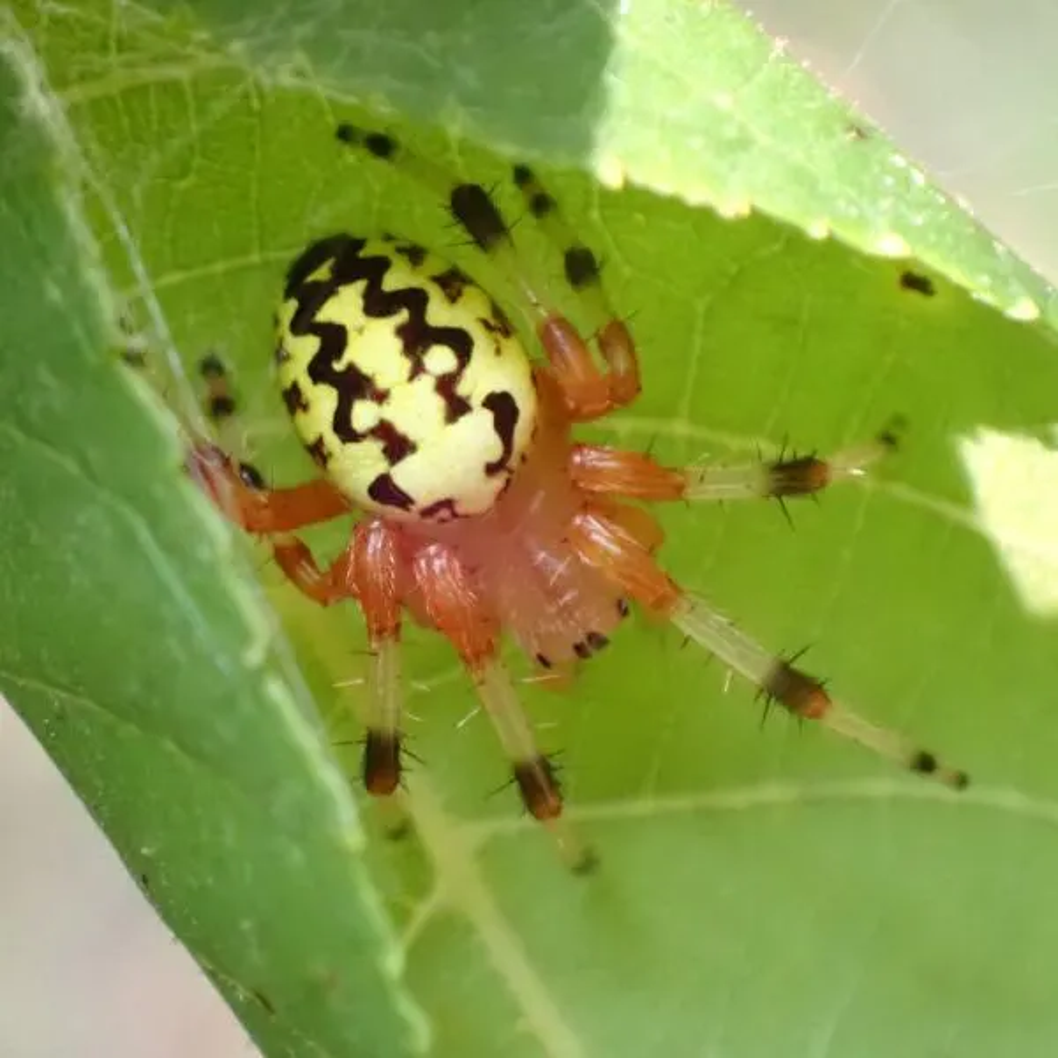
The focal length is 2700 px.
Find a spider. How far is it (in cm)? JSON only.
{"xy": [491, 478], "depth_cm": 10.0}
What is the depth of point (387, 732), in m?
0.093
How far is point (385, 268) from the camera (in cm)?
9.2
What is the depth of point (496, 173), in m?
0.087
